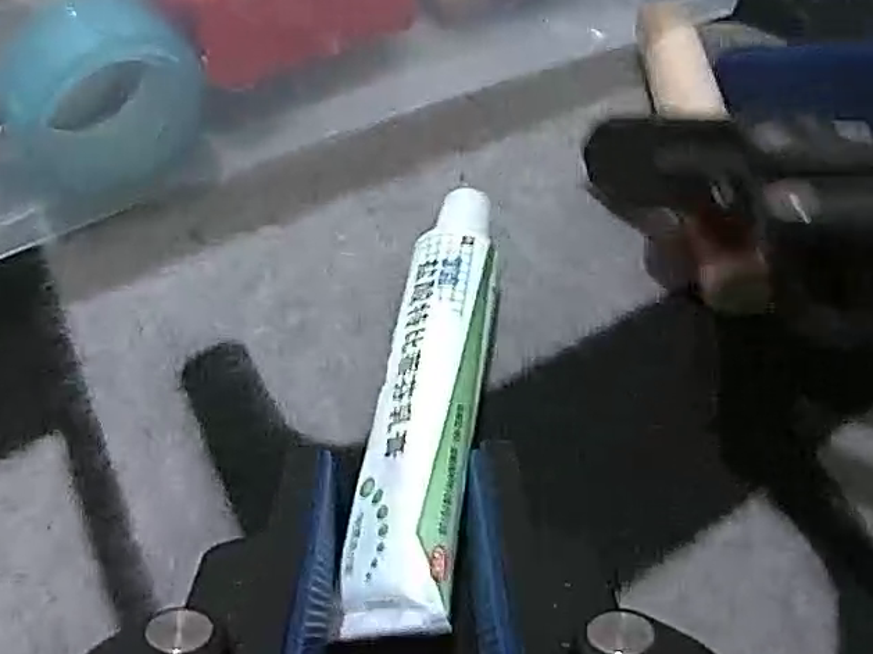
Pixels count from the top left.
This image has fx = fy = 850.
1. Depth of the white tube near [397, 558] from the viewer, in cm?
The depth of the white tube near [397, 558] is 10.8 centimetres.
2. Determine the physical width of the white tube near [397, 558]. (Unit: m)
Measured across, the white tube near [397, 558] comes to 0.015 metres.
